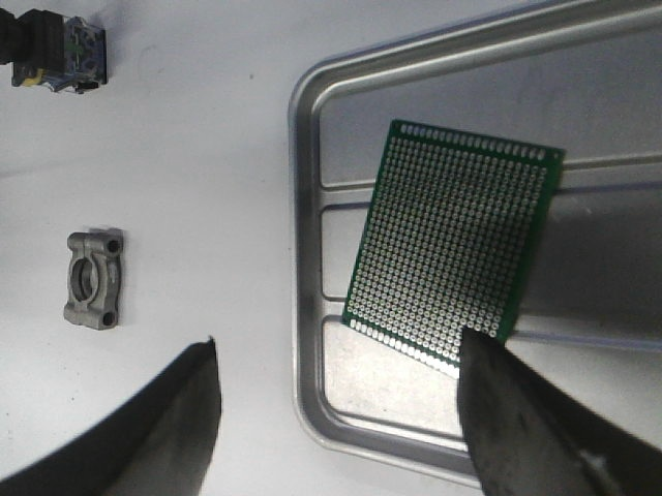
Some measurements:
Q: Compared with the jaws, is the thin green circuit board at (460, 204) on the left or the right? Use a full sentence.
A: Horizontally, the thin green circuit board at (460, 204) is offset from the gripper to the right.
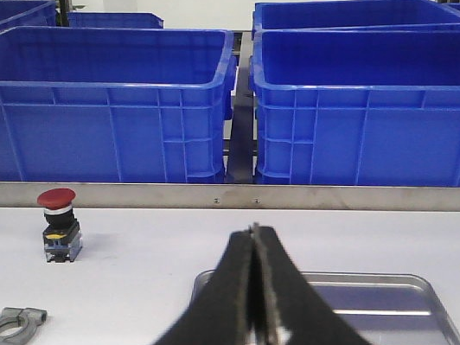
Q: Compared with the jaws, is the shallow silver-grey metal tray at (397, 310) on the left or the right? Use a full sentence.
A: Horizontally, the shallow silver-grey metal tray at (397, 310) is offset from the gripper to the right.
